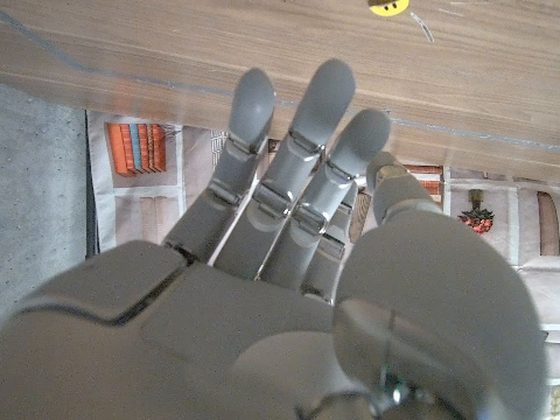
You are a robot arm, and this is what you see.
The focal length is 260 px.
Question: Between the point at x=361, y=89 and the point at x=2, y=121, which is further from where the shot was taken?
Answer: the point at x=2, y=121

Question: what is distance of the point at x=189, y=103 to the camera
I need it in inches.
Answer: 17.7 in

Question: Give me the depth of the point at x=398, y=125. I need it in inches.
Answer: 15.7 in

Question: What depth would a depth sensor at the camera report for the point at x=537, y=104? I need it in inches.
Answer: 10.3 in

